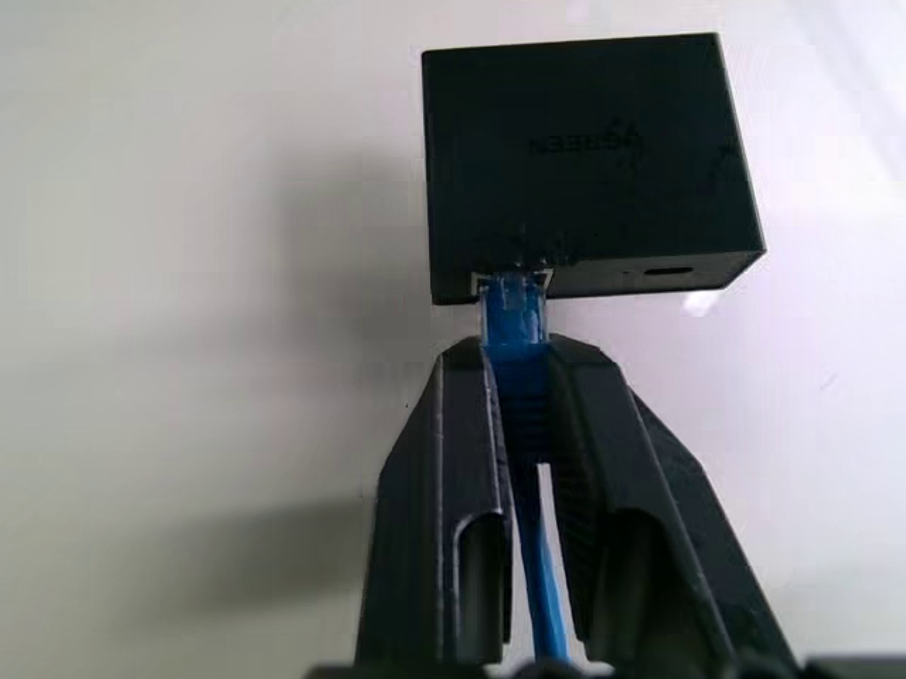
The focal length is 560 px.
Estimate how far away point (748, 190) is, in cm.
9.3
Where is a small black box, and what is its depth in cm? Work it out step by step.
Location: (586, 161)
Opposite edges: (428, 178), (743, 159)
Span in pixels = sqrt((743 - 428)**2 + (178 - 159)**2) = 316 px
Physical span ~ 5.4 cm
Distance = focal length * physical span / span in pixels = 560 * 5.4 / 316 = 9.6 cm
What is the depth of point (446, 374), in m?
0.083
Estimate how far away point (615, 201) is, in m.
0.093
